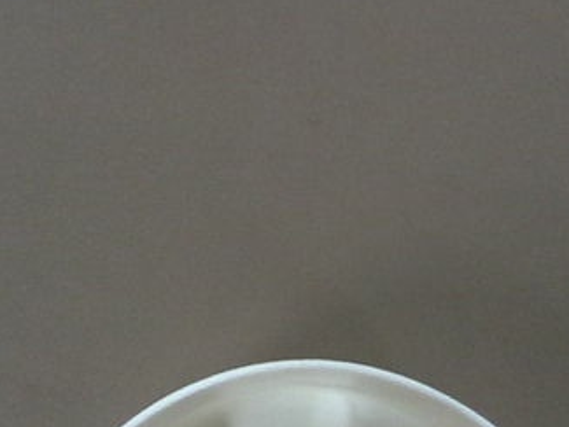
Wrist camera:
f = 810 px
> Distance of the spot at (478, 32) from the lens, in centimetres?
21.5 centimeters
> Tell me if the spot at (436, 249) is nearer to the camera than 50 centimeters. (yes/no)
yes
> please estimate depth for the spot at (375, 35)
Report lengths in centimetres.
21.5 centimeters
